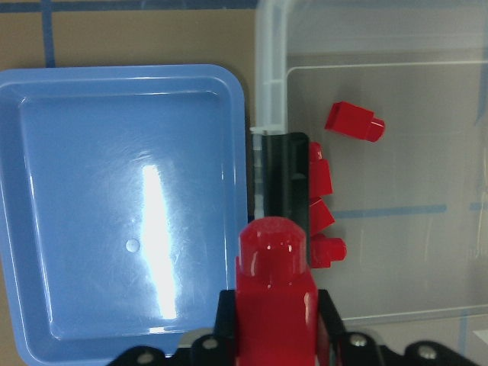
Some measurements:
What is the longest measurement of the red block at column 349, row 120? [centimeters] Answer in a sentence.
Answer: The estimate for the length of the red block at column 349, row 120 is 5.9 centimetres.
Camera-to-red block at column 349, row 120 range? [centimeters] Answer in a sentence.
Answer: Looking through the camera, the red block at column 349, row 120 is about 36.7 centimetres away.
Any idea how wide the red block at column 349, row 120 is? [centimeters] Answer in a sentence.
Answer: Side to side, the width of the red block at column 349, row 120 is about 3.1 centimetres.
